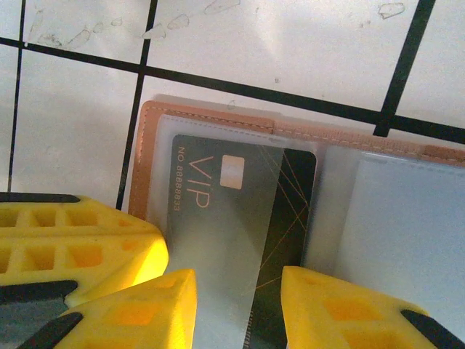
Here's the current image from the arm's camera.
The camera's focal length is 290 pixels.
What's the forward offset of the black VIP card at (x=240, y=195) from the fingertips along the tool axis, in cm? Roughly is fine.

2

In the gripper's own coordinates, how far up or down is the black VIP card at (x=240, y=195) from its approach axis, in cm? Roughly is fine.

up 2

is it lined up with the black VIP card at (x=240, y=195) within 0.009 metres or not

no

